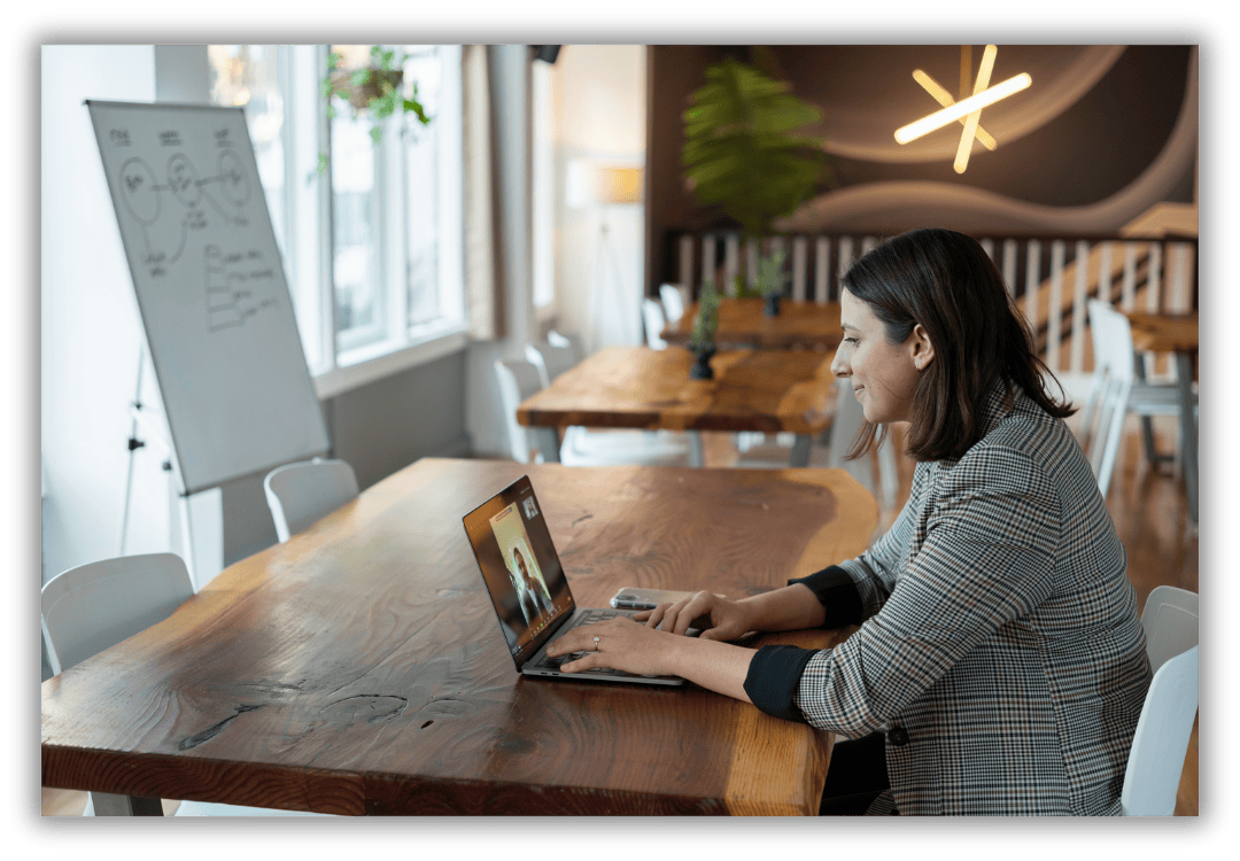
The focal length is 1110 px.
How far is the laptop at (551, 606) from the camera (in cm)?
138.1
